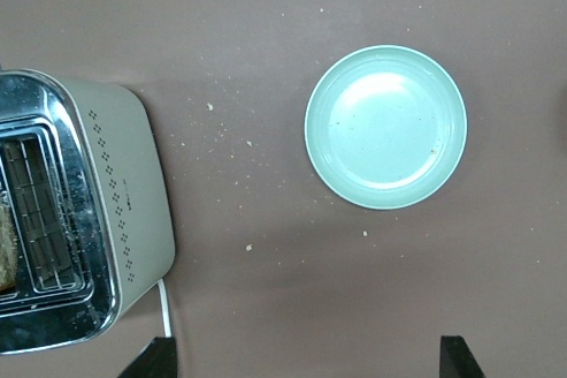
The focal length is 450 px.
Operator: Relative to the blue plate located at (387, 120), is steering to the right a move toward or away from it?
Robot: toward
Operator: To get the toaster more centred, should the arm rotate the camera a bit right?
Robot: no
